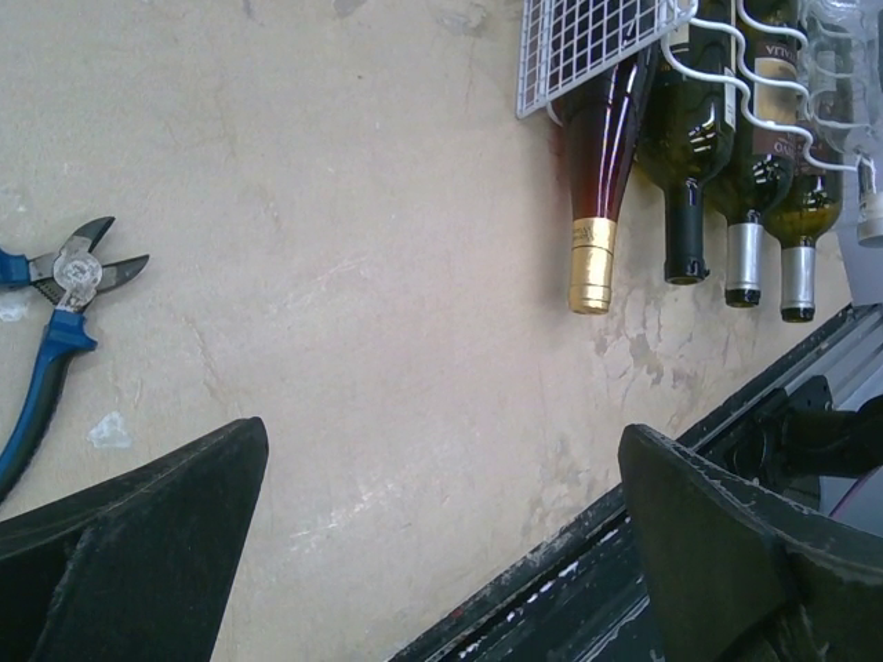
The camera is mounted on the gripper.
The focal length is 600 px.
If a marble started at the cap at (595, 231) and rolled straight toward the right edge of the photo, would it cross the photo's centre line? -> no
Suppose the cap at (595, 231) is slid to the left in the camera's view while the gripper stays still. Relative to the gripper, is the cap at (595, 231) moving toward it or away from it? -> toward it
